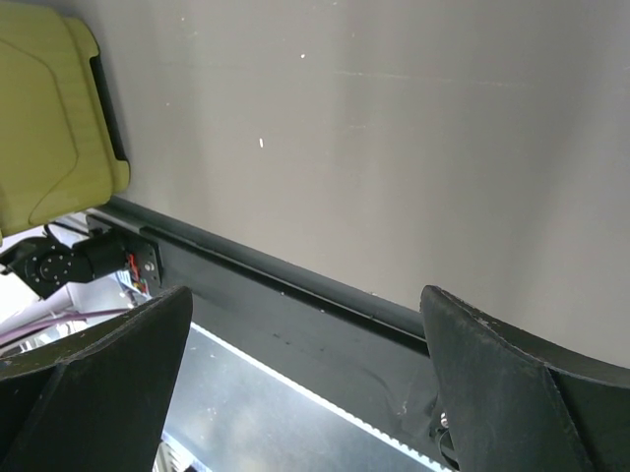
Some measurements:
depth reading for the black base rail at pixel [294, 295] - 41.3 cm
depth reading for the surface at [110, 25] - 43.6 cm
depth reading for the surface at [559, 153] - 22.5 cm
